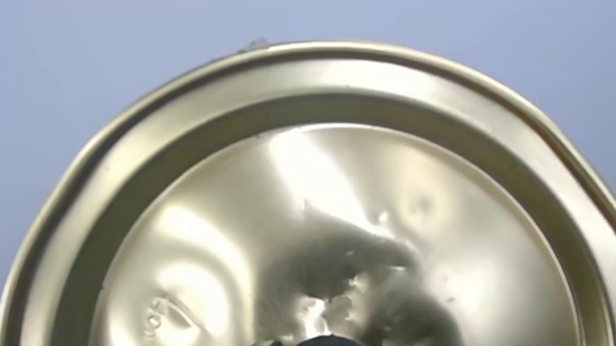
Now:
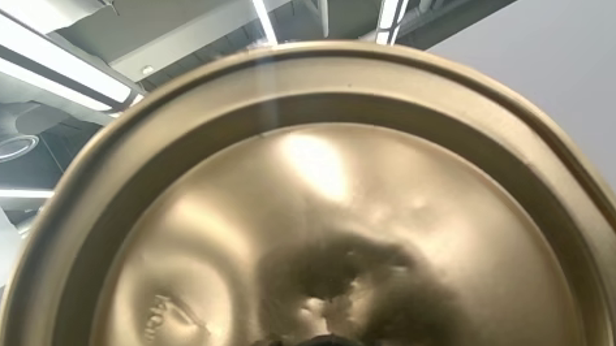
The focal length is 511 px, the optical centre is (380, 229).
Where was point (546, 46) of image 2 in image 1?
out of view
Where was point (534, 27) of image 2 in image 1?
out of view
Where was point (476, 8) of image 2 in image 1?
out of view
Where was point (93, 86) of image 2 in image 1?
out of view
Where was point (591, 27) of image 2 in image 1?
out of view
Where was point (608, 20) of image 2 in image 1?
out of view
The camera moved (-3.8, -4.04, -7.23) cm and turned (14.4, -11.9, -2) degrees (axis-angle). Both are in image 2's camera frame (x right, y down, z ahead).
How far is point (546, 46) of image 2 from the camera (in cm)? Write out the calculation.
Match in image 1: out of view, so can't triangulate
Depth by eye ~ 51.9 cm
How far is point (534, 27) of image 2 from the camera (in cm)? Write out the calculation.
Match in image 1: out of view, so can't triangulate
Depth by eye ~ 52.4 cm
